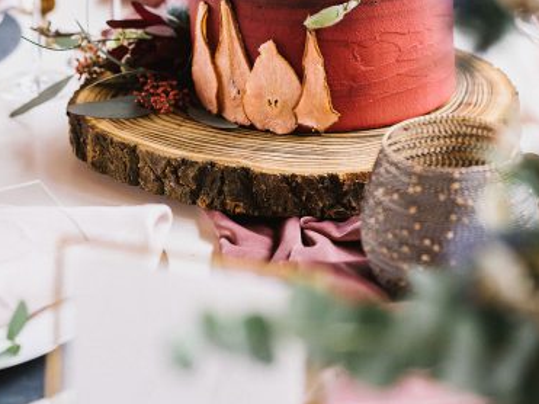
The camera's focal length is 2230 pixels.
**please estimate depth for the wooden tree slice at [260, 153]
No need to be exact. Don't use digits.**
One hundred twenty-nine centimetres

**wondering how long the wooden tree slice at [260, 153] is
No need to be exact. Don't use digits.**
Twenty-five centimetres

